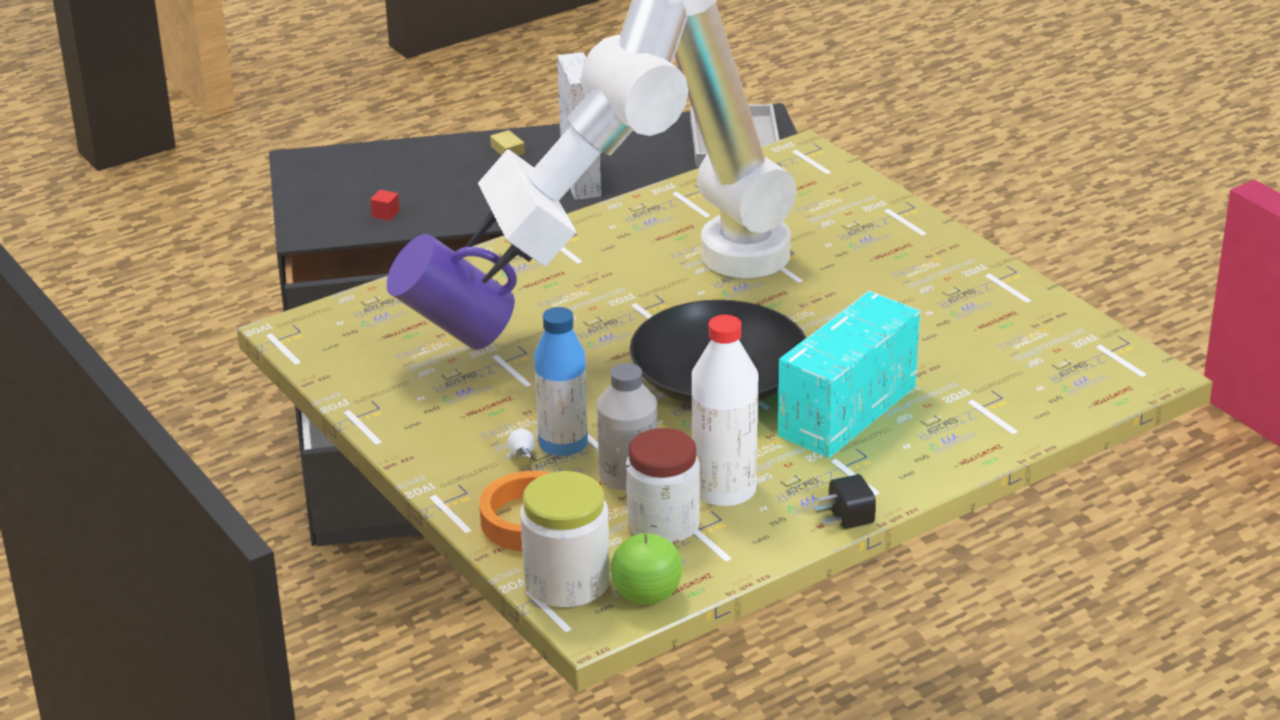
Query: From this vantage point, how far off is the bottle @ column 560, row 386? Tell me briefly.
Result: 2.30 m from the camera.
Query: How far apart are the charger @ column 848, row 502 and the jar @ column 565, row 539 in real space, point to point? Tell me briefly.
Result: About 0.29 m, straight-line.
Query: How far would I have to move to get from pixel column 622, row 465 to the bottle @ column 560, row 386 in a straight line? Tell me briefly.
Result: Estimated: 0.10 m.
Query: Q: distance between pixel column 861, row 354 and pixel column 554, row 142? Tell me briefly.
Result: They're about 1.23 m apart.
Query: Estimate how far from the lens the jar @ column 565, row 539 is. Tell me briefly.
Result: The camera is 2.09 m from the jar @ column 565, row 539.
Query: Camera distance of pixel column 459, row 278? Tell me briefly.
Result: I'd say 2.41 m.
